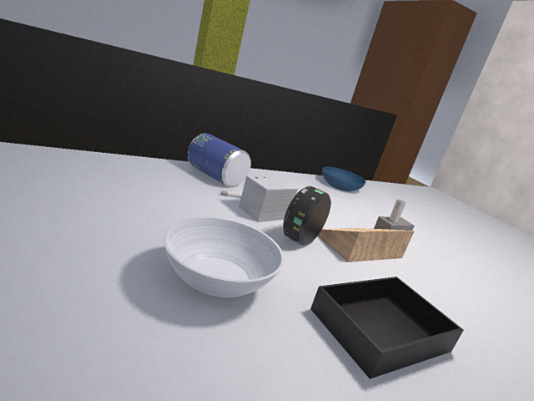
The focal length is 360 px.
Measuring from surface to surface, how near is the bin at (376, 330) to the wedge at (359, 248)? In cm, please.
7.8 cm
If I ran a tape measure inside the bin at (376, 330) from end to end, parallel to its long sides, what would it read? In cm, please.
12.2 cm
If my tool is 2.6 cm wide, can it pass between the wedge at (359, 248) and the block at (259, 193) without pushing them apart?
Yes
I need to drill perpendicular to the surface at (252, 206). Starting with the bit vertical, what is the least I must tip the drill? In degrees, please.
90°
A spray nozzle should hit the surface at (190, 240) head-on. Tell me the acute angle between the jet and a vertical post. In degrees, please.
55°
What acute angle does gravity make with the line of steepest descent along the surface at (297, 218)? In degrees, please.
9°
